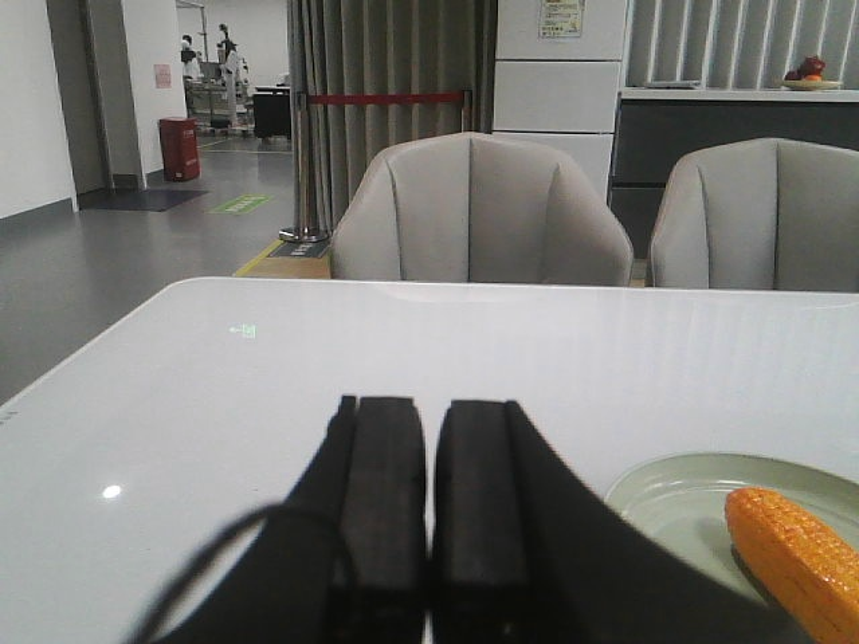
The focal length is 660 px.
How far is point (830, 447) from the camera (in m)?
0.498
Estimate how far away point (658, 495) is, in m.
0.412
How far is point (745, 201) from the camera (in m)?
1.117
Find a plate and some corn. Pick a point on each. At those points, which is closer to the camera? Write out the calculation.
Plate: at (669, 497), depth ≈ 41.4 cm
Corn: at (788, 549), depth ≈ 33.0 cm
Compare the depths: 33.0 < 41.4
Closer to the camera: corn
